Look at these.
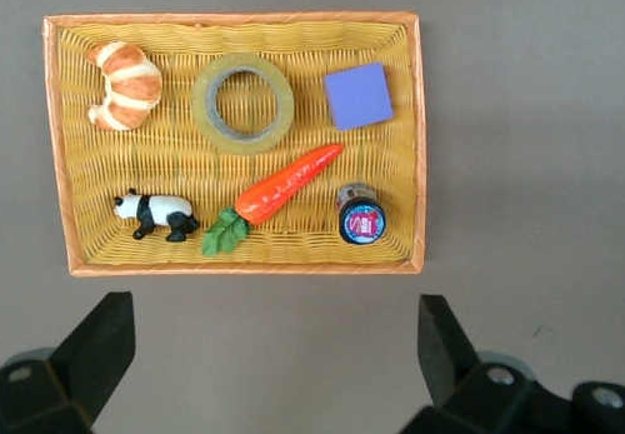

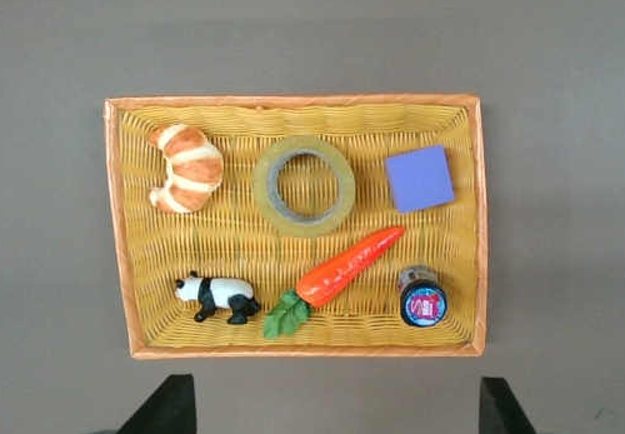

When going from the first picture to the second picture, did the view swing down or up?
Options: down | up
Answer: up
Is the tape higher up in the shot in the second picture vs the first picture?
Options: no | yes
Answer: no
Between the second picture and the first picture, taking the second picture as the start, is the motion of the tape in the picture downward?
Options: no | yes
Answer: no
